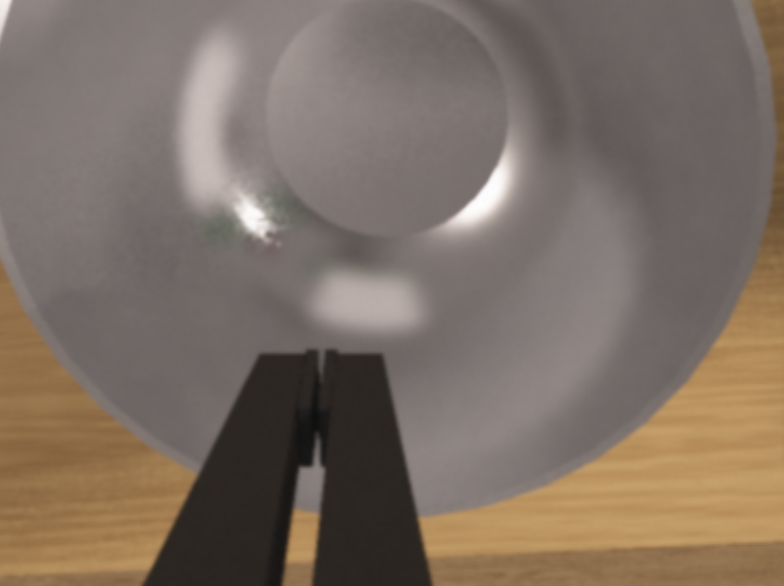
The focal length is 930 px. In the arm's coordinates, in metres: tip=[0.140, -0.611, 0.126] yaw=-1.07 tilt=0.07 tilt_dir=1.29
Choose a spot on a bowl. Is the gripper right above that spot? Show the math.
Bowl: pixel (377, 111)
Spot straight below the gripper: (381, 134)
Gap right in the picture ≈ -0.001 m
Gap up in the picture ≈ 0.006 m
Picture right, in the arm's axes = (cos(yaw), sin(yaw)) = (cos(-1.07), sin(-1.07)) = (0.480, -0.877)
Picture up, in the arm's axes = (-sin(yaw), cos(yaw)) = (0.877, 0.480)
Move = gap right · picture right + gap up · picture up = -0.001 · (0.480, -0.877) + 0.006 · (0.877, 0.480) = (0.005, 0.004) m
Goal = tip + move = (0.140, -0.611) + (0.005, 0.004) = (0.145, -0.607) m
Distance to move = √(0.005² + 0.004²) = 0.006 m
Lined up (within 0.02 m)? 0.006 < 0.02, so yes
